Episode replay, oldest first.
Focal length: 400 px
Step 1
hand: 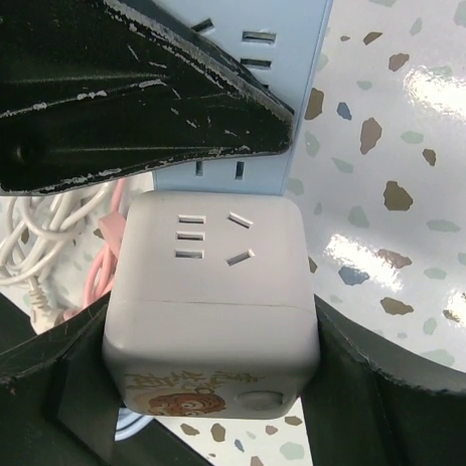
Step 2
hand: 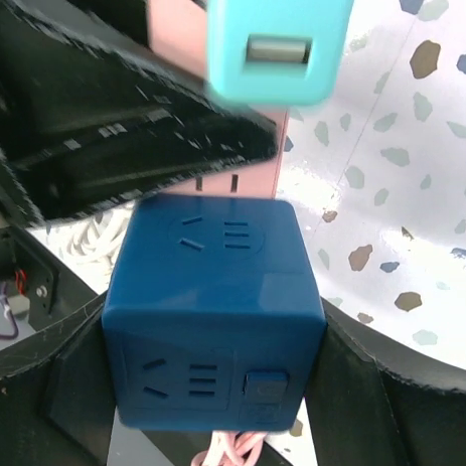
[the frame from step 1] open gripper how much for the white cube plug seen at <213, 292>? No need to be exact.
around 2in
